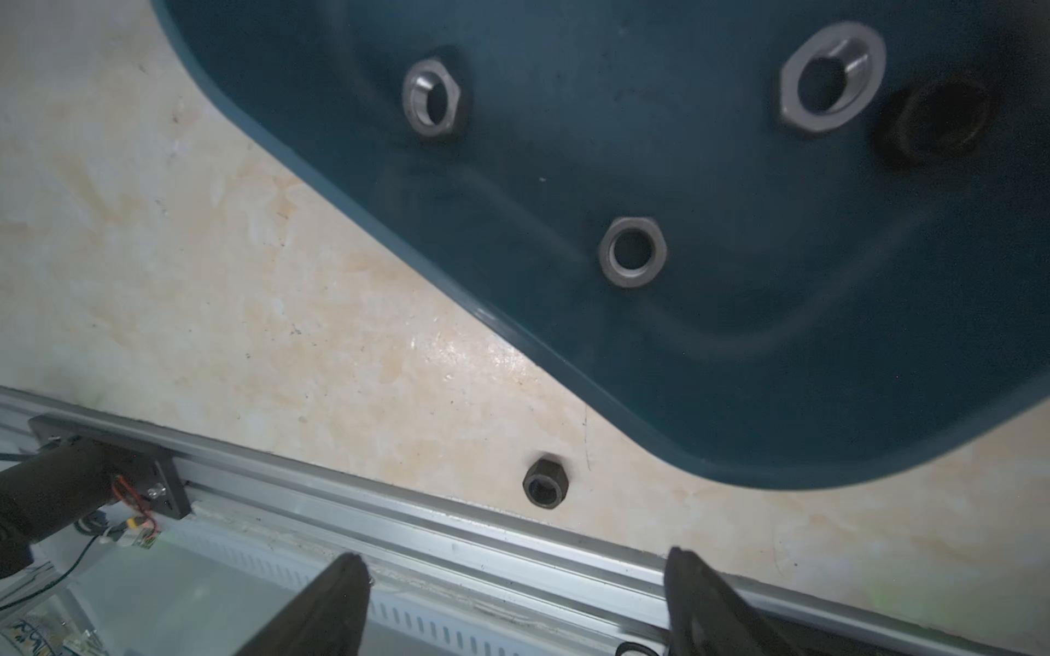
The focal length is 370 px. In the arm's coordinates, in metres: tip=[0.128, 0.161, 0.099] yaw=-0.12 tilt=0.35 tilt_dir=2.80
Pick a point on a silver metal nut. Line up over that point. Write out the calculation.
Silver metal nut: at (428, 76)
Where the gripper would land: (586, 387)
Error right in the picture: about -0.067 m
Error up in the picture: about 0.119 m
Picture right, in the arm's axes = (cos(yaw), sin(yaw)) = (cos(-0.12), sin(-0.12)) = (0.993, -0.120)
Picture up, in the arm's axes = (-sin(yaw), cos(yaw)) = (0.120, 0.993)
Move = error right * picture right + error up * picture up = -0.067 * (0.993, -0.120) + 0.119 * (0.120, 0.993) = (-0.052, 0.126) m
Goal = tip + move = (0.128, 0.161) + (-0.052, 0.126) = (0.076, 0.287) m
Distance to move = sqrt((-0.052)^2 + 0.126^2) = 0.136 m
Lined up to begin with (within 0.02 m)? 0.136 >= 0.02, so no
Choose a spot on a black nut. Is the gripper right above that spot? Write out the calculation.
Black nut: at (544, 484)
Where the gripper would land: (586, 387)
Error right in the picture: about -0.016 m
Error up in the picture: about -0.055 m
Picture right, in the arm's axes = (cos(yaw), sin(yaw)) = (cos(-0.12), sin(-0.12)) = (0.993, -0.120)
Picture up, in the arm's axes = (-sin(yaw), cos(yaw)) = (0.120, 0.993)
Move = error right * picture right + error up * picture up = -0.016 * (0.993, -0.120) + (-0.055) * (0.120, 0.993) = (-0.022, -0.053) m
Goal = tip + move = (0.128, 0.161) + (-0.022, -0.053) = (0.106, 0.108) m
Distance to move = sqrt((-0.022)^2 + (-0.053)^2) = 0.057 m
Lined up (within 0.02 m)? 0.057 >= 0.02, so no
